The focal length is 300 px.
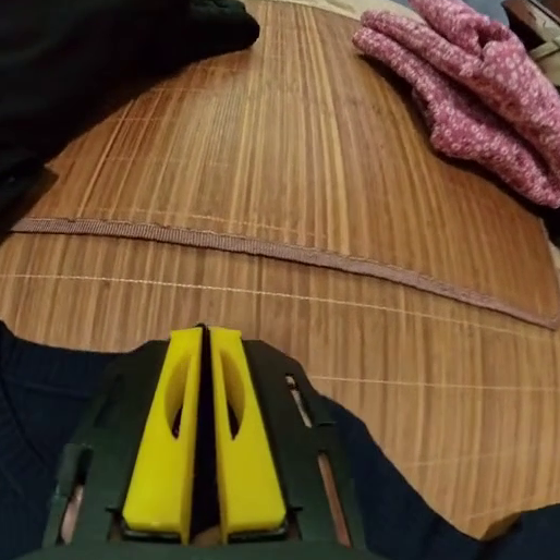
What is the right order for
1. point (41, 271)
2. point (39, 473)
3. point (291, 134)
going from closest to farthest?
1. point (39, 473)
2. point (41, 271)
3. point (291, 134)

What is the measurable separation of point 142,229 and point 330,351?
21.9 centimetres

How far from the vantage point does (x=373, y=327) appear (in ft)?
1.00

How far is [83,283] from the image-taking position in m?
0.25

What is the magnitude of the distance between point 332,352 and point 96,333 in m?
0.22

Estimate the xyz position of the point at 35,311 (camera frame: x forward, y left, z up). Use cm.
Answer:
(22.9, 23.4, -2.0)

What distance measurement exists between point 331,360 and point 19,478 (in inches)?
12.50

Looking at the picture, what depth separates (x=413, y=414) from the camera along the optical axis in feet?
0.93

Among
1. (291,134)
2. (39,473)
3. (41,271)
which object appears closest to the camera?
(39,473)

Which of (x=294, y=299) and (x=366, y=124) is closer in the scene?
(x=294, y=299)

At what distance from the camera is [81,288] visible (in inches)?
9.81

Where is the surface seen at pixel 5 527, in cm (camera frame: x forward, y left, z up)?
(13.3, 24.3, -22.2)

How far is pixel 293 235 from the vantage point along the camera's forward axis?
12.51 inches

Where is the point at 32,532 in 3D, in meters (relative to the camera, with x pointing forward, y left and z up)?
(0.141, 0.212, -0.220)

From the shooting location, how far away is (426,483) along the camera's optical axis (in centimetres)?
26.1

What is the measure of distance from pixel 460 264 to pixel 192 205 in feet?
1.09

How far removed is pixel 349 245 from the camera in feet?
1.09

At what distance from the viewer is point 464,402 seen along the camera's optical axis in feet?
1.00

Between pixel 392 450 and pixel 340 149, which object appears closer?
pixel 392 450

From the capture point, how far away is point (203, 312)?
26.9 centimetres

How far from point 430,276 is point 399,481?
0.22m

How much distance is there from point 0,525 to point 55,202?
1.151 ft
